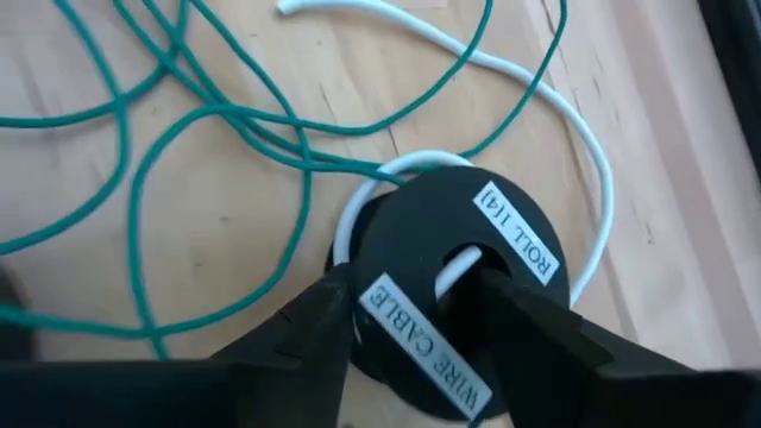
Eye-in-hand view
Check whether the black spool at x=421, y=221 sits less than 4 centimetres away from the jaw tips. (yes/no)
yes
